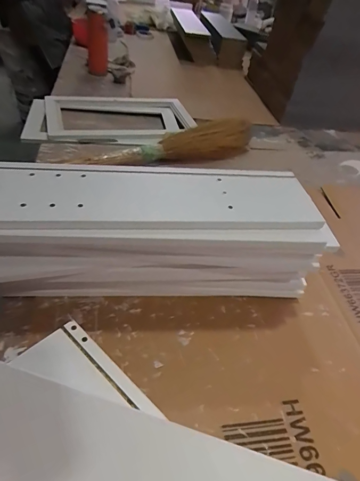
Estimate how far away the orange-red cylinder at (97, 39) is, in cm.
130.6
